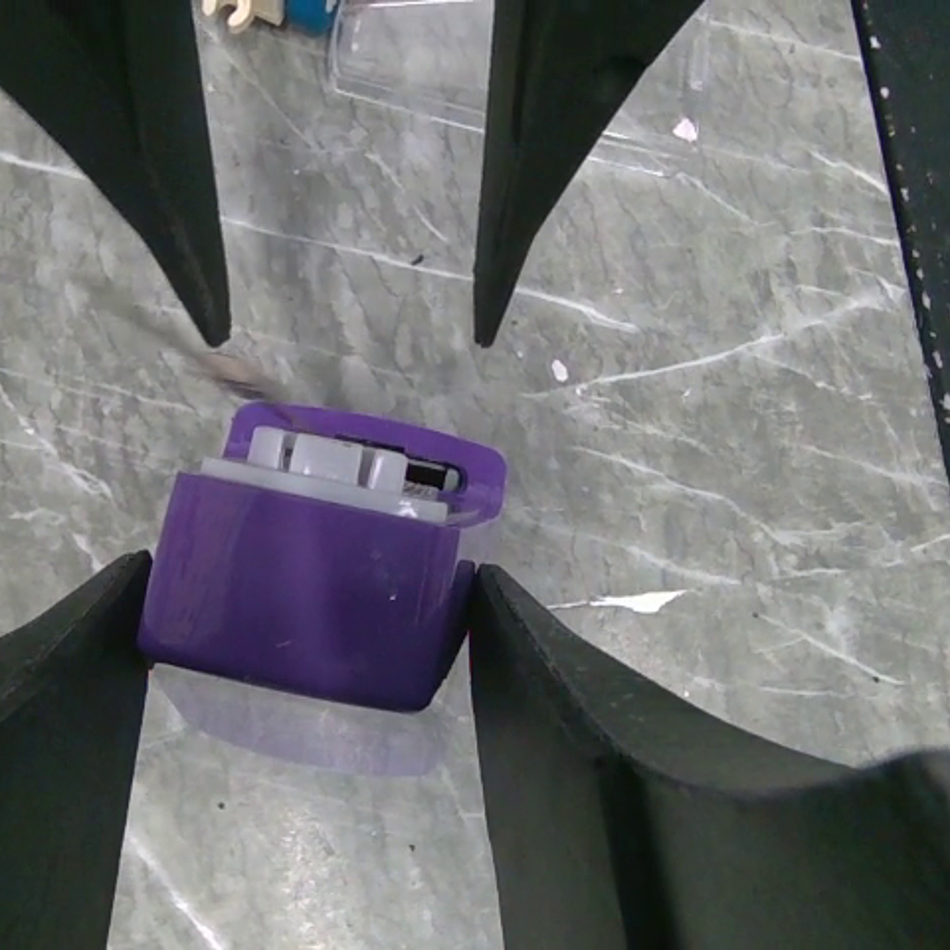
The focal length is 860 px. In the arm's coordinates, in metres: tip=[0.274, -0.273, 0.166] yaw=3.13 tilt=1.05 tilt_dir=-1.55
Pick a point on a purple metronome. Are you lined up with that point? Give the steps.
Purple metronome: pixel (307, 584)
Where the gripper would land if lowered straight down: (317, 580)
Offset right in the image ≈ 0.003 m
Offset up in the image ≈ -0.002 m
Image right, in the arm's axes = (cos(yaw), sin(yaw)) = (cos(3.13), sin(3.13)) = (-1.000, 0.012)
Image up, in the arm's axes = (-sin(yaw), cos(yaw)) = (-0.012, -1.000)
Move = offset right · image right + offset up · image up = 0.003 · (-1.000, 0.012) + (-0.002) · (-0.012, -1.000) = (-0.003, 0.002) m
New position = tip + move = (0.274, -0.273) + (-0.003, 0.002) = (0.271, -0.271) m
Distance to move = √((-0.003)² + 0.002²) = 0.004 m
Lined up (within 0.02 m)? 0.004 < 0.02, so yes
